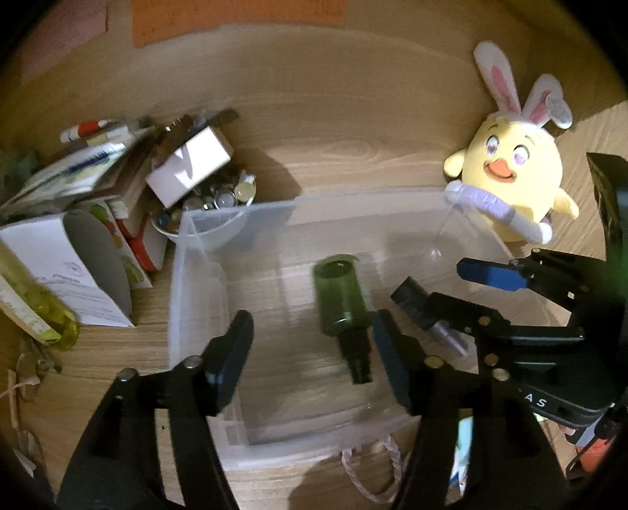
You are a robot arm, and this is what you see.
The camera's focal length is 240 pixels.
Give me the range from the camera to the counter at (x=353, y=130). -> around 25.8 cm
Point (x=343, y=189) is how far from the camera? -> around 32.0 cm
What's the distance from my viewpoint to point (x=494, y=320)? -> around 10.2 cm
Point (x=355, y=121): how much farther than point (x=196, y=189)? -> around 5.8 cm
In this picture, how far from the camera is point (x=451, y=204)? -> around 22.2 cm
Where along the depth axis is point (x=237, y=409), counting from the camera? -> around 14.0 cm
